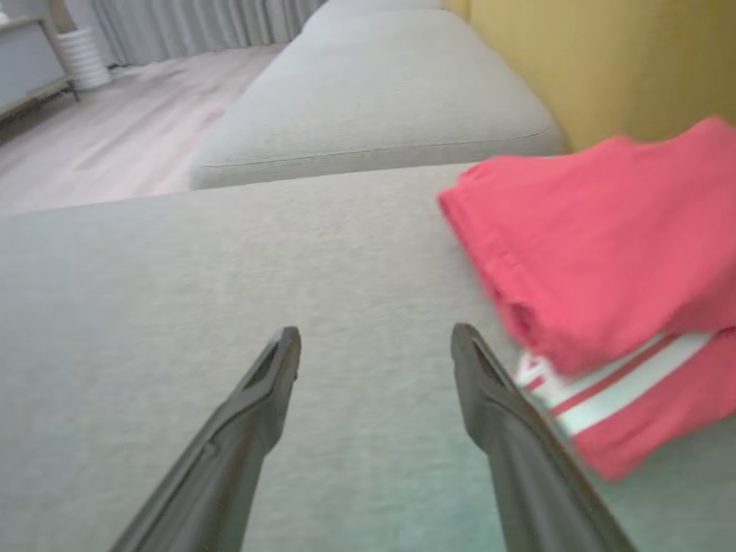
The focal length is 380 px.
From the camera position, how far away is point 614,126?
1.558ft

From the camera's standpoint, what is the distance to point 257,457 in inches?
2.94

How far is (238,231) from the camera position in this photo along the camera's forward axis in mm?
299

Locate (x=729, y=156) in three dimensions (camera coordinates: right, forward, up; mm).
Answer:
(185, 190, 61)

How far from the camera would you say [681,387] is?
0.454ft

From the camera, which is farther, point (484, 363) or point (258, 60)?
point (258, 60)

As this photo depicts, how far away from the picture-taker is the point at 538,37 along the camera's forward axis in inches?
26.45

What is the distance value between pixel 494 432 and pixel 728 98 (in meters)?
0.55

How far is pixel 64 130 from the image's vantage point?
2046 millimetres

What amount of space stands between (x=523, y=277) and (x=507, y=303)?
0.02m

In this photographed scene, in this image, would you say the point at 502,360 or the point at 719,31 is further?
the point at 719,31

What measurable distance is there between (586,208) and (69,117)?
115.33 inches

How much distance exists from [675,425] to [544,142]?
474 millimetres

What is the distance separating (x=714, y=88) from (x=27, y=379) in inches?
25.96

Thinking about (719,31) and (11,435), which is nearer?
(11,435)

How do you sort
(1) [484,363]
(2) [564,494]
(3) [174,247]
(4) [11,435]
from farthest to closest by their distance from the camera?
(3) [174,247], (4) [11,435], (1) [484,363], (2) [564,494]

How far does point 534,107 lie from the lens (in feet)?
1.84

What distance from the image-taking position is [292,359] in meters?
0.10

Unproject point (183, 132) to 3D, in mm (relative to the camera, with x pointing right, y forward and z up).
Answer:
(-836, 1761, 650)

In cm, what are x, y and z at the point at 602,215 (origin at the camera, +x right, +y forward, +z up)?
(11.2, 18.0, 2.9)

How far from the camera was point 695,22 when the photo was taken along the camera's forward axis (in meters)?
0.38

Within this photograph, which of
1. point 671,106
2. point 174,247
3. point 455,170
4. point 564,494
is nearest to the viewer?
point 564,494

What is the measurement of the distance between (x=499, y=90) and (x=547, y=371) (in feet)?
1.83
